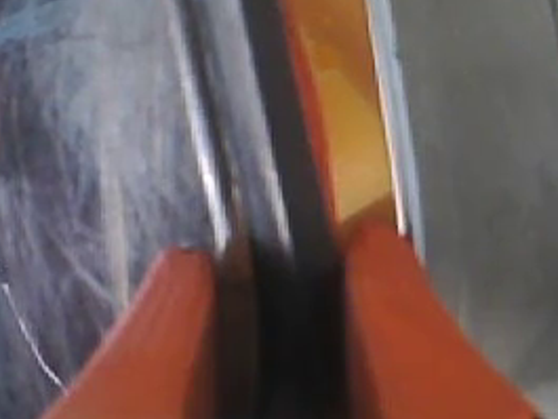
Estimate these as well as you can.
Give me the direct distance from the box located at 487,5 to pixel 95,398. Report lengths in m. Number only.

0.107

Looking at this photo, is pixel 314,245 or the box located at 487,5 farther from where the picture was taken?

box located at 487,5

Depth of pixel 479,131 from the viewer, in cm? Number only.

15.8

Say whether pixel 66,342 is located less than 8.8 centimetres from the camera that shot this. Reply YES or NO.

NO.

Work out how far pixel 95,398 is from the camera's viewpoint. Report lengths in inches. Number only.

3.5

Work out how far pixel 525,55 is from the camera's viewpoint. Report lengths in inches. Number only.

7.0

